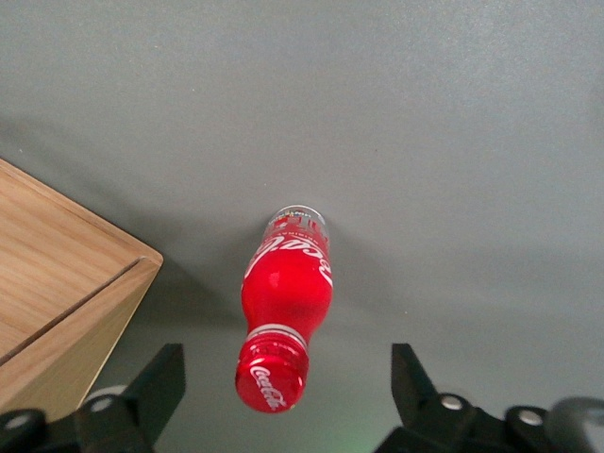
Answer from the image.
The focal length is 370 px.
Comparing the spot at pixel (x=412, y=75) and the spot at pixel (x=435, y=272), the more distant object is the spot at pixel (x=435, y=272).
Comparing the spot at pixel (x=222, y=407) and the spot at pixel (x=263, y=400), the more distant object is the spot at pixel (x=222, y=407).
Comparing the spot at pixel (x=49, y=397) and the spot at pixel (x=144, y=217), the more distant object is the spot at pixel (x=144, y=217).
The distance between the lens and the spot at pixel (x=152, y=174) is 29.9 centimeters.
The spot at pixel (x=144, y=217) and the spot at pixel (x=222, y=407) are 20.7 centimeters apart.
